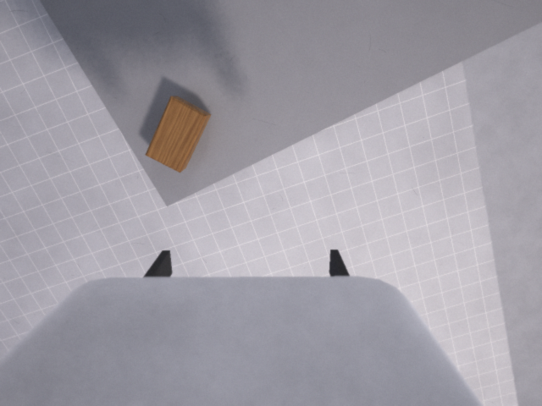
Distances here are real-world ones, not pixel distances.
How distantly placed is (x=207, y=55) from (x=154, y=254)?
0.556ft

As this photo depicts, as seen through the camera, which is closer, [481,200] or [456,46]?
[456,46]

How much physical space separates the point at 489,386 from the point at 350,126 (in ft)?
0.996

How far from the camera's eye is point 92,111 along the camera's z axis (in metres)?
0.256

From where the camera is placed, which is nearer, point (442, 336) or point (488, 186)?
point (442, 336)

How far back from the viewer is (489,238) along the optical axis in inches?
11.45

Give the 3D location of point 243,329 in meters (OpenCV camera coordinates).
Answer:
(-0.006, 0.026, 0.070)

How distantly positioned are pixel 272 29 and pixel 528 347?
1.502 m

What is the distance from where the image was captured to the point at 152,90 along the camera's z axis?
9.86 inches

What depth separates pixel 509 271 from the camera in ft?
3.685

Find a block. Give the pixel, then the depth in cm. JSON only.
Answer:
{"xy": [178, 134], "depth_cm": 23.9}

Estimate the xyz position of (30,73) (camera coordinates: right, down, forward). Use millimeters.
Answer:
(-179, -96, 248)

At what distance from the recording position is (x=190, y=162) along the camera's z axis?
267 mm

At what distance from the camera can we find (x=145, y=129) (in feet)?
0.850

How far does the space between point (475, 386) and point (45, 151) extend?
455 mm

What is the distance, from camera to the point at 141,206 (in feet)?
0.915

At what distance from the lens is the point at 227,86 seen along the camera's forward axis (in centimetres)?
25.0

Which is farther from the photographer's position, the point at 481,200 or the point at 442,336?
the point at 442,336
